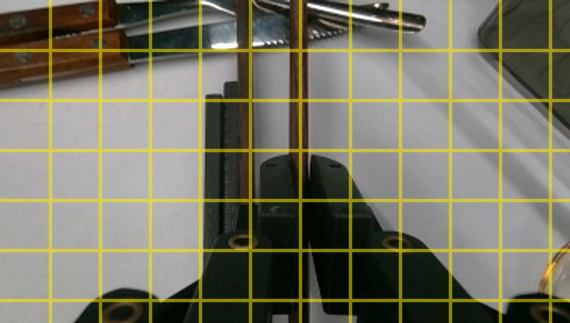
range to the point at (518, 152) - 5.2 inches
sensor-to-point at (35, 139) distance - 4.9 inches
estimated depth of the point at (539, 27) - 4.9 inches
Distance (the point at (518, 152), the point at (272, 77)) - 3.7 inches
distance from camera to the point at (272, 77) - 5.5 inches
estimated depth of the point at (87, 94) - 5.2 inches
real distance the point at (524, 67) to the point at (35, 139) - 7.1 inches
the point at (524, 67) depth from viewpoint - 5.3 inches
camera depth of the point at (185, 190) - 4.8 inches
